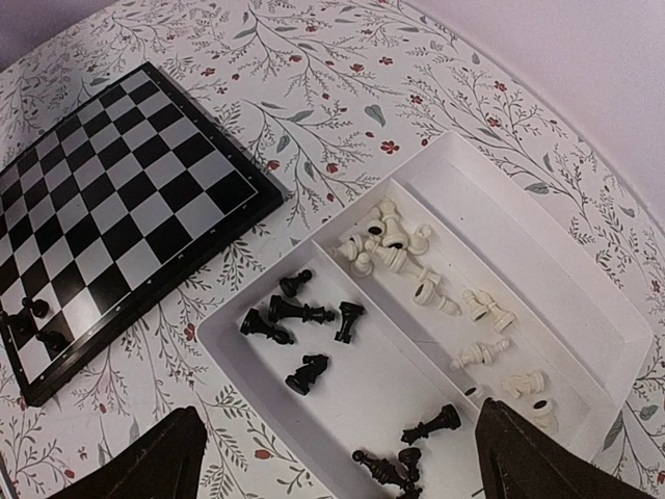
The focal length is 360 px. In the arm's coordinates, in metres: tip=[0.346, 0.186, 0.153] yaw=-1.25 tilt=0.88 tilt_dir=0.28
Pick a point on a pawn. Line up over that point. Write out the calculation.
Pawn: at (253, 324)
Spot straight below the gripper: (328, 415)
Error right in the picture ≈ -0.050 m
Error up in the picture ≈ 0.061 m
Picture right, in the arm's axes = (cos(yaw), sin(yaw)) = (cos(-1.25), sin(-1.25)) = (0.315, -0.949)
Picture up, in the arm's axes = (-sin(yaw), cos(yaw)) = (0.949, 0.315)
Move = error right * picture right + error up * picture up = -0.050 * (0.315, -0.949) + 0.061 * (0.949, 0.315) = (0.042, 0.067) m
New position = tip + move = (0.346, 0.186) + (0.042, 0.067) = (0.388, 0.253) m
Length of the move = sqrt(0.042^2 + 0.067^2) = 0.079 m
Lined up before the move (within 0.02 m)? 0.079 >= 0.02, so no
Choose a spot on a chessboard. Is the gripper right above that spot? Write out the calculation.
Chessboard: at (128, 194)
Spot straight below the gripper: (328, 415)
Error right in the picture ≈ -0.175 m
Error up in the picture ≈ 0.169 m
Picture right, in the arm's axes = (cos(yaw), sin(yaw)) = (cos(-1.25), sin(-1.25)) = (0.315, -0.949)
Picture up, in the arm's axes = (-sin(yaw), cos(yaw)) = (0.949, 0.315)
Move = error right * picture right + error up * picture up = -0.175 * (0.315, -0.949) + 0.169 * (0.949, 0.315) = (0.105, 0.219) m
New position = tip + move = (0.346, 0.186) + (0.105, 0.219) = (0.451, 0.405) m
Length of the move = sqrt(0.105^2 + 0.219^2) = 0.243 m
Lined up (within 0.02 m)? 0.243 >= 0.02, so no
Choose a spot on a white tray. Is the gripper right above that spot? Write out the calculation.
White tray: at (578, 332)
Spot straight below the gripper: (328, 415)
Error right in the picture ≈ 0.213 m
Error up in the picture ≈ 0.045 m
Picture right, in the arm's axes = (cos(yaw), sin(yaw)) = (cos(-1.25), sin(-1.25)) = (0.315, -0.949)
Picture up, in the arm's axes = (-sin(yaw), cos(yaw)) = (0.949, 0.315)
Move = error right * picture right + error up * picture up = 0.213 * (0.315, -0.949) + 0.045 * (0.949, 0.315) = (0.110, -0.188) m
New position = tip + move = (0.346, 0.186) + (0.110, -0.188) = (0.456, -0.002) m
Length of the move = sqrt(0.110^2 + (-0.188)^2) = 0.218 m
Lined up (within 0.02 m)? 0.218 >= 0.02, so no
